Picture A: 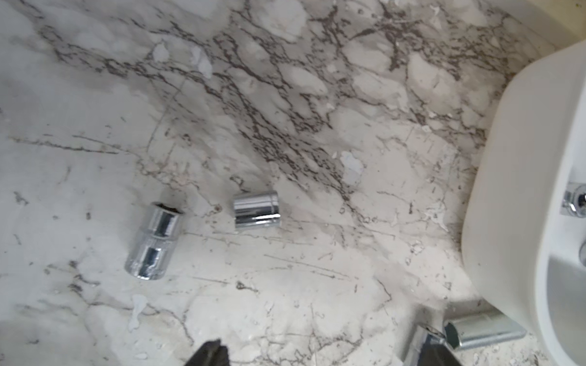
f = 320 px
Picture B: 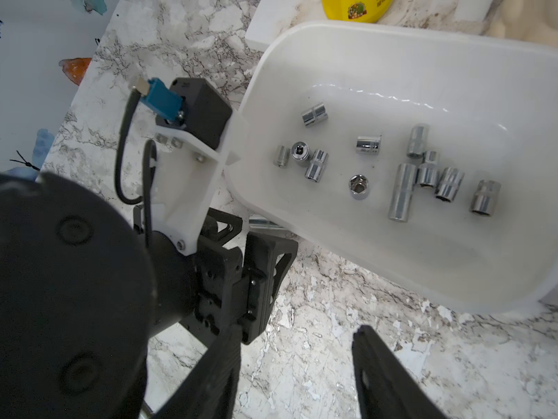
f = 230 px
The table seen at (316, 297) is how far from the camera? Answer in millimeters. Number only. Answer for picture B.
232
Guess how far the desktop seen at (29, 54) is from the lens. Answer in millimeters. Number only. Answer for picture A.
147
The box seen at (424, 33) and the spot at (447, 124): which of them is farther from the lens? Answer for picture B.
spot at (447, 124)
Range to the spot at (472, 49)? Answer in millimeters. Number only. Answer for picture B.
154
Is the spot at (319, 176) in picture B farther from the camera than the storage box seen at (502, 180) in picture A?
Yes
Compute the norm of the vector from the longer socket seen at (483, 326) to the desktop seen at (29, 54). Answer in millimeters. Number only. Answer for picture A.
259
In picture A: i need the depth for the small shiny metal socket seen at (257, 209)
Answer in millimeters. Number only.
152
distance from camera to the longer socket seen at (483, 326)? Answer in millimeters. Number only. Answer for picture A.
182
